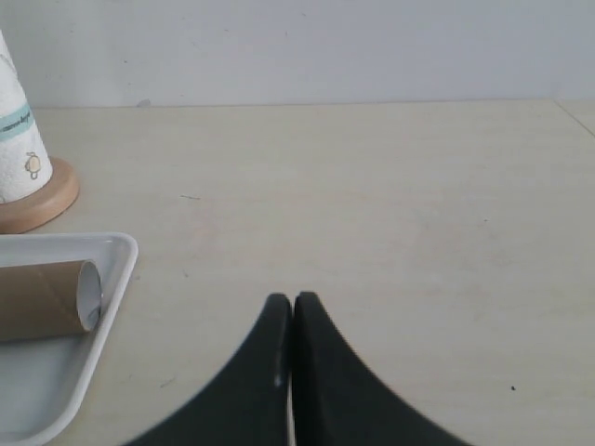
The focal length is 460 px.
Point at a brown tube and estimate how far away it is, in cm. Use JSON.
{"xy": [50, 299], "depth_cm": 30.7}
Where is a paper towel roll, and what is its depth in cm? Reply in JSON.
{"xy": [25, 167], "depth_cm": 43.7}
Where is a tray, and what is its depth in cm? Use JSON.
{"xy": [46, 373], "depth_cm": 31.1}
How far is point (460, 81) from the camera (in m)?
0.66
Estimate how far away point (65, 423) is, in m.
0.28
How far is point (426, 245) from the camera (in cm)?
41.0
